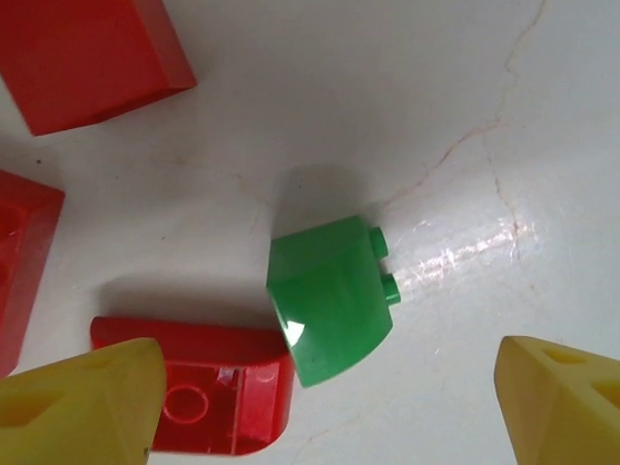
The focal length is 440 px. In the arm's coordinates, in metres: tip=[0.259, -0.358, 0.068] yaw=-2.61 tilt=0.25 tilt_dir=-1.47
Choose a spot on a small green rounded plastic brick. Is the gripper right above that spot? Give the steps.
Small green rounded plastic brick: at (331, 315)
Going straight down, the gripper lands at: (321, 316)
Offset right in the image ≈ 0.002 m
Offset up in the image ≈ 0.000 m
Image right, in the arm's axes = (cos(yaw), sin(yaw)) = (cos(-2.61), sin(-2.61)) = (-0.862, -0.507)
Image up, in the arm's axes = (-sin(yaw), cos(yaw)) = (0.507, -0.862)
Move = offset right · image right + offset up · image up = 0.002 · (-0.862, -0.507) + 0.000 · (0.507, -0.862) = (-0.002, -0.001) m
Target = tip + move = (0.259, -0.358) + (-0.002, -0.001) = (0.257, -0.359) m
Distance to move = √((-0.002)² + (-0.001)²) = 0.002 m
Lined up (within 0.02 m)? 0.002 < 0.02, so yes
